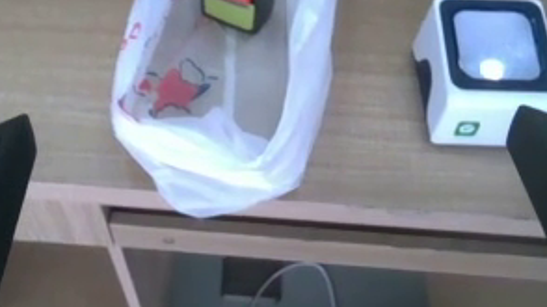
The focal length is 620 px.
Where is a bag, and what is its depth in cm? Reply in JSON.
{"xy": [218, 88], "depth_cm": 53.5}
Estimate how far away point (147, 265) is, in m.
0.863
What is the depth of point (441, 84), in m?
0.483
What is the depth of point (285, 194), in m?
0.479
